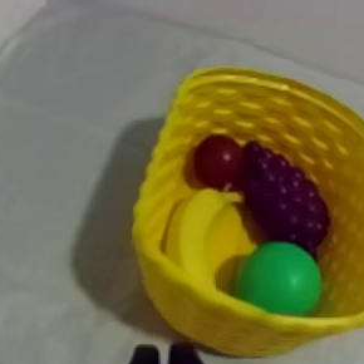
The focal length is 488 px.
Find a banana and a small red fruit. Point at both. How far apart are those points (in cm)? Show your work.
Banana: pixel (200, 230), depth: about 40.3 cm
Small red fruit: pixel (219, 161), depth: about 43.5 cm
Difference across the image: about 6.7 cm
Depth difference = 43.5 - 40.3 = 3.2 cm
Straight-line distance = sqrt(difference across the image^2 + depth difference^2) = sqrt(6.7^2 + 3.2^2) = 7.4 cm
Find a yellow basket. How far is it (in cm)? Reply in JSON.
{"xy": [234, 328], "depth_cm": 29.8}
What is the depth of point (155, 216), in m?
0.357
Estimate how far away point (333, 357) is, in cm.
37.7
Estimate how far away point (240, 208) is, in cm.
43.7
